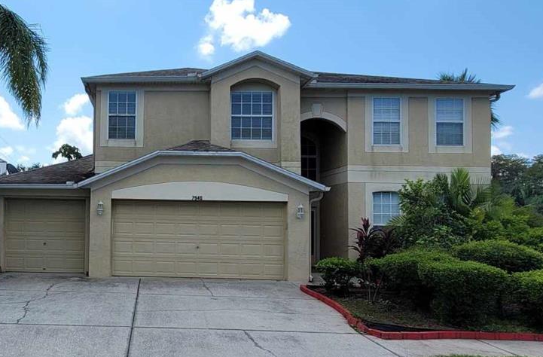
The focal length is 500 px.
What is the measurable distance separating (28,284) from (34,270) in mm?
2282

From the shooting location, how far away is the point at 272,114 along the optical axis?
16.2 metres

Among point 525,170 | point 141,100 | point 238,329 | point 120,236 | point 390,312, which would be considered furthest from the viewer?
point 525,170

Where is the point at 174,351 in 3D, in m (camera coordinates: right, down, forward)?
(-1.42, 2.52, 7.15)

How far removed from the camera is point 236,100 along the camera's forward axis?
16.2 m

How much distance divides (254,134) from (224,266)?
180 inches

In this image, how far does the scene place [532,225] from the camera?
13487 mm

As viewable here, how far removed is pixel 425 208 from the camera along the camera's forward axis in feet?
43.1

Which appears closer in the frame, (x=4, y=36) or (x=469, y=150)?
(x=4, y=36)

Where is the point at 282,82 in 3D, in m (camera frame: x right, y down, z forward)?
(0.35, -3.06, 15.94)

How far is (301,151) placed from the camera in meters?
19.3

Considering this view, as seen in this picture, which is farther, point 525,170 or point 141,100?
point 525,170

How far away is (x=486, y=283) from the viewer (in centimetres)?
934

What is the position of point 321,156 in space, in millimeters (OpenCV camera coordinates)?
(1891, -842, 19039)

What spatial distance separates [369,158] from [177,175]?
22.0 feet

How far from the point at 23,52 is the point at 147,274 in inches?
304

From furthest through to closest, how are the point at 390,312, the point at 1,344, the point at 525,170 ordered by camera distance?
the point at 525,170, the point at 390,312, the point at 1,344

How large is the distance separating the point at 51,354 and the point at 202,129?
411 inches

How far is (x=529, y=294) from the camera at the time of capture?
942 cm

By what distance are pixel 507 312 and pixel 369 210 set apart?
696 centimetres

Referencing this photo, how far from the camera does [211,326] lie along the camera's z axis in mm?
8662

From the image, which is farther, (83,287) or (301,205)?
(301,205)

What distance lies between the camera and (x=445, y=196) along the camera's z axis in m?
13.2
